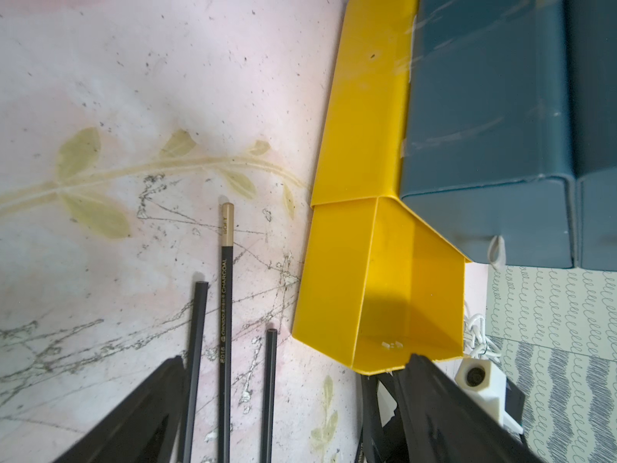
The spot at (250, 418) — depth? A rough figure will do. around 17 centimetres
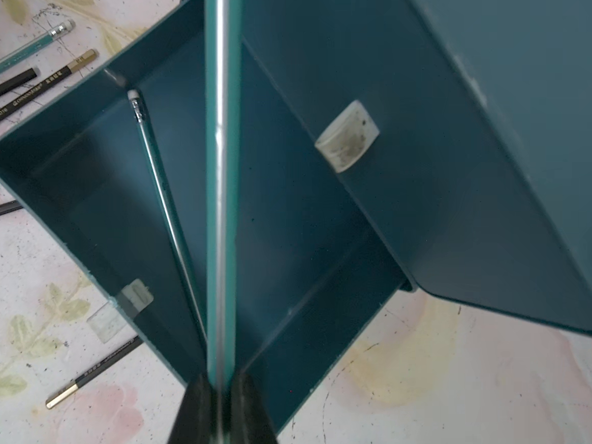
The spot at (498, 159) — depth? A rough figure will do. around 12 centimetres
